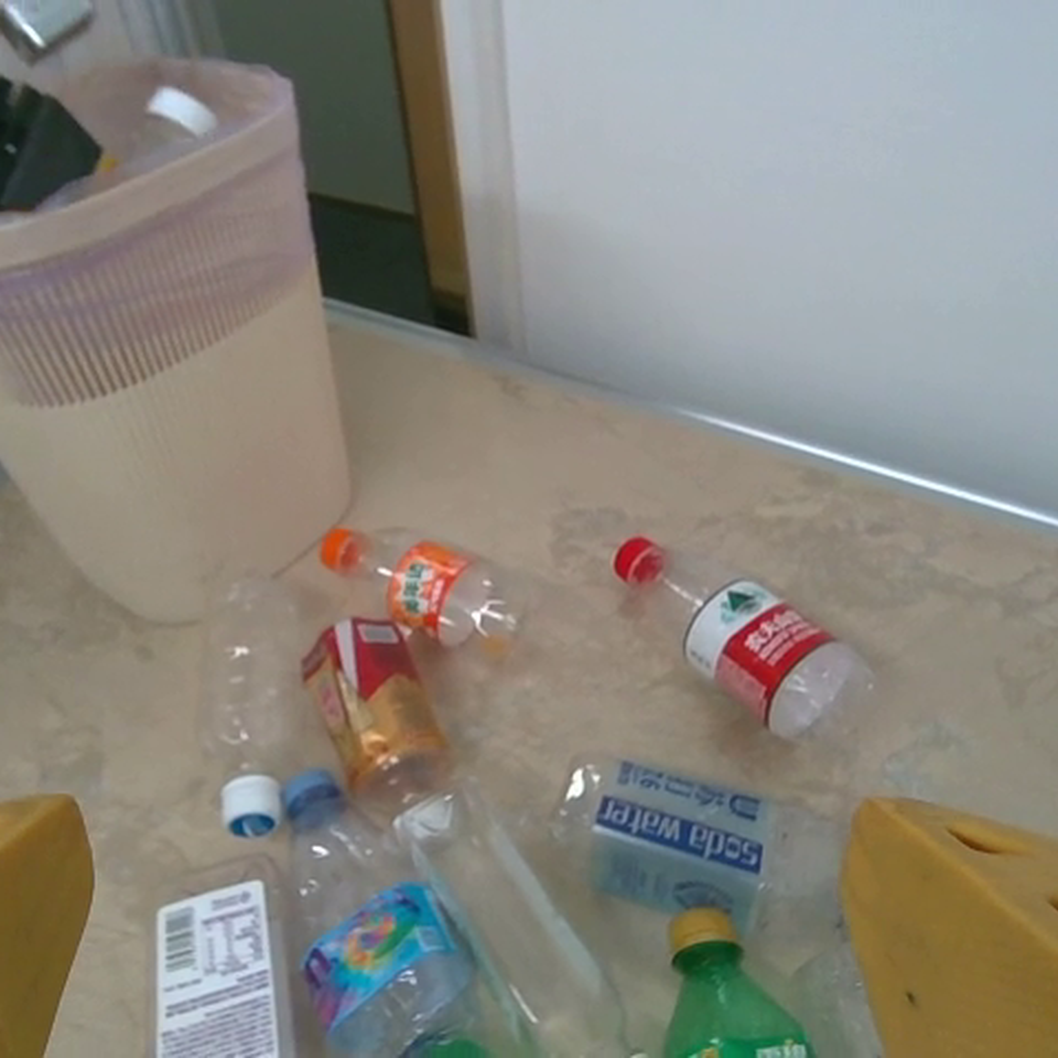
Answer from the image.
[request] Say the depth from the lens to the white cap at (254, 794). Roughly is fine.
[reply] From the viewpoint of this photo, the white cap at (254, 794) is 0.46 m away.
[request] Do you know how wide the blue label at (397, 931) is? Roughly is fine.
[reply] The real-world width of the blue label at (397, 931) is close to 0.03 m.
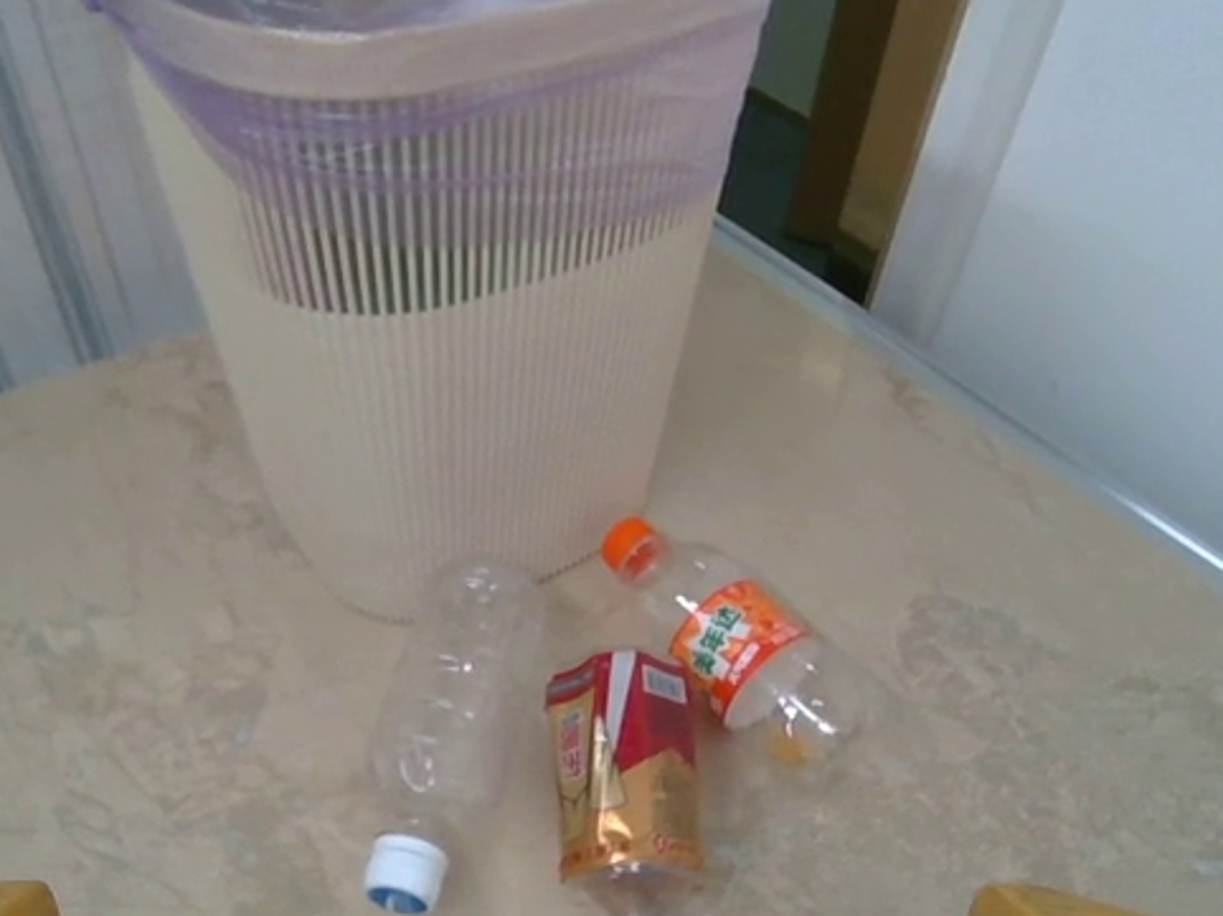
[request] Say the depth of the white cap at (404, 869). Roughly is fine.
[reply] From the viewpoint of this photo, the white cap at (404, 869) is 0.39 m away.
